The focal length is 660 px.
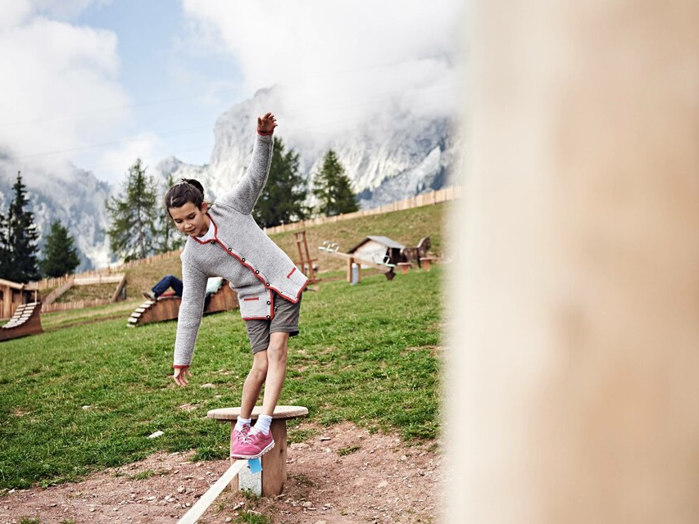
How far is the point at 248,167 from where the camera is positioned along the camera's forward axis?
3959 mm

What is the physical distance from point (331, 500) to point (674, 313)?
3756 millimetres

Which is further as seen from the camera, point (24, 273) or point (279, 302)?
point (24, 273)

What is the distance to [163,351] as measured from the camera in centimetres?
1026

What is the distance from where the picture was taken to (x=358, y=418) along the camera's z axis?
5.72 meters

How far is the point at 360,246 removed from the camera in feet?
80.6

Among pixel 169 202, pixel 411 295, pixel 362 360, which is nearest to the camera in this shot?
pixel 169 202

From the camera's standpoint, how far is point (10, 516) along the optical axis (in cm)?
417

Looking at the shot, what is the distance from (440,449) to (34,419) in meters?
4.67

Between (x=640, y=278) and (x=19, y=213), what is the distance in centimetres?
6116

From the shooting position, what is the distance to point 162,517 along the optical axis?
13.0ft

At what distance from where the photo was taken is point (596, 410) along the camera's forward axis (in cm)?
60

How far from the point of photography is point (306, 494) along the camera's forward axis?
4125mm

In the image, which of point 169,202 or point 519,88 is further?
point 169,202

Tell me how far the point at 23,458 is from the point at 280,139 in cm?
5291

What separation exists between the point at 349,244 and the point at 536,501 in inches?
1338

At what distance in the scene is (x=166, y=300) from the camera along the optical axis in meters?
14.6

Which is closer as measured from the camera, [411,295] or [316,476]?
[316,476]

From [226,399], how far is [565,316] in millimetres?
6778

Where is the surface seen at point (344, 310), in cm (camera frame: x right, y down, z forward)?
(-9, 92, 1245)

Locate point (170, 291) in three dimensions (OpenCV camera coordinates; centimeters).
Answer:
(-425, 71, 1555)

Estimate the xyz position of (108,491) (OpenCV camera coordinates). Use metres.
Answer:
(-1.68, 1.60, 4.57)

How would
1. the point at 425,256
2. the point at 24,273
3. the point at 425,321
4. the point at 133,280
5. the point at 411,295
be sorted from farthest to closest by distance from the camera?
the point at 24,273, the point at 133,280, the point at 425,256, the point at 411,295, the point at 425,321
